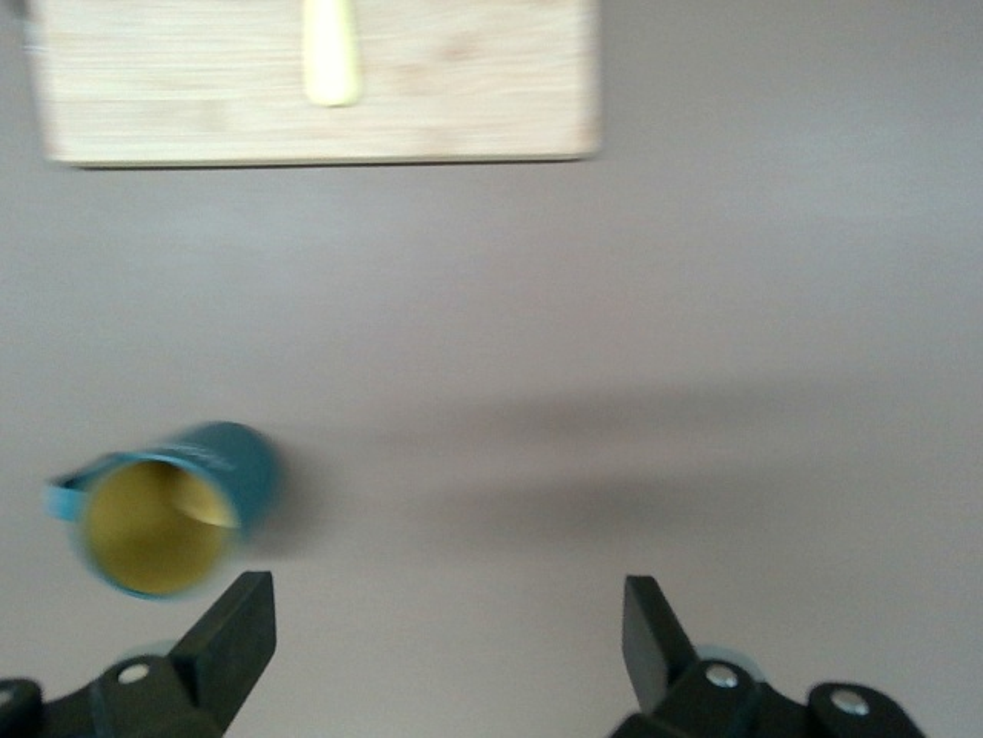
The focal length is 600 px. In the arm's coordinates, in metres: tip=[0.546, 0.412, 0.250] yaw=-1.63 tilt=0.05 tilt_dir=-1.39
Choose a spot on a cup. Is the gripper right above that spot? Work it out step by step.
Cup: pixel (162, 511)
Where the gripper would land: (459, 420)
Gap right in the picture: about -0.189 m
Gap up in the picture: about -0.048 m
Picture right, in the arm's axes = (cos(yaw), sin(yaw)) = (cos(-1.63), sin(-1.63)) = (-0.059, -0.998)
Picture up, in the arm's axes = (-sin(yaw), cos(yaw)) = (0.998, -0.059)
Move = gap right * picture right + gap up * picture up = -0.189 * (-0.059, -0.998) + (-0.048) * (0.998, -0.059) = (-0.037, 0.191) m
New position = tip + move = (0.546, 0.412) + (-0.037, 0.191) = (0.509, 0.603) m
Length of the move = sqrt((-0.037)^2 + 0.191^2) = 0.195 m
Lined up (within 0.02 m)? 0.195 >= 0.02, so no
